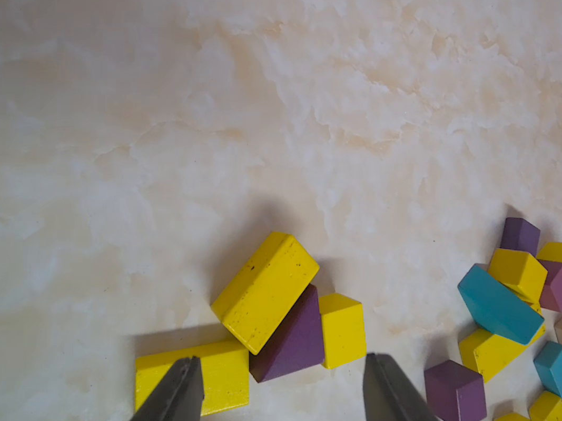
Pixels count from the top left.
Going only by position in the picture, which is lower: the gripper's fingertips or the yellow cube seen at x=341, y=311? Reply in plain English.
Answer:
In the picture, the gripper's fingertips appear lower than the yellow cube seen at x=341, y=311.
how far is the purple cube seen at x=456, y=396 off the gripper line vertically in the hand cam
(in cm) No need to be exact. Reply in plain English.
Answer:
To line the gripper up with the purple cube seen at x=456, y=396 in its own frame, it must move 15 cm down.
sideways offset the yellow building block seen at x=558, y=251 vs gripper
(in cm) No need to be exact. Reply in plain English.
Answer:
Seen from the wrist camera, the yellow building block seen at x=558, y=251 is offset from the fingertips by 26 cm right.
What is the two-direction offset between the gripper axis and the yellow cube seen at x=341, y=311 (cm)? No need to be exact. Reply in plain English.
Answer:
In the gripper frame, pointing the fingers straight at the yellow cube seen at x=341, y=311 calls for a shift of 4 cm right and 7 cm down.
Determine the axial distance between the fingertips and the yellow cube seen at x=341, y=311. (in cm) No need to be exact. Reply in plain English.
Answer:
Counting only the direction the gripper points, the yellow cube seen at x=341, y=311 is ahead of the jaw tips by 9 cm.
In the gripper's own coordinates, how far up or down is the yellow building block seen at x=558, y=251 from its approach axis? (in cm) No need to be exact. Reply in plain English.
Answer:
The gripper's vertical error to the yellow building block seen at x=558, y=251, expressed in its own frame, is 12 cm down.
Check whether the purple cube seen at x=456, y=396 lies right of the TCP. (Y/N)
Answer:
Y
